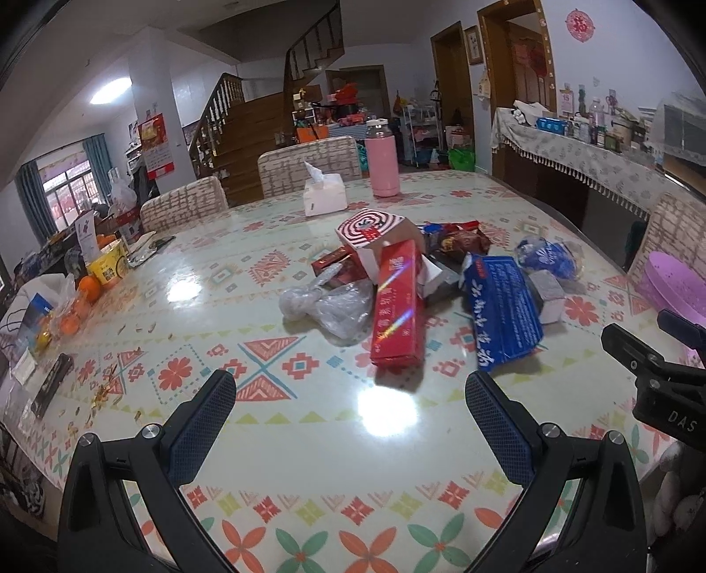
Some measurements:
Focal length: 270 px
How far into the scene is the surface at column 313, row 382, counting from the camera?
approximately 24.0 centimetres
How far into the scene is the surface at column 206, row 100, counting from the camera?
approximately 333.3 centimetres
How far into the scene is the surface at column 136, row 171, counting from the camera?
approximately 216.6 centimetres
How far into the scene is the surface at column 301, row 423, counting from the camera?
approximately 20.8 centimetres
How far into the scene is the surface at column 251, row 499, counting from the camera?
approximately 15.3 centimetres
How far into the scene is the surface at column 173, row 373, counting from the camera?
approximately 26.7 centimetres
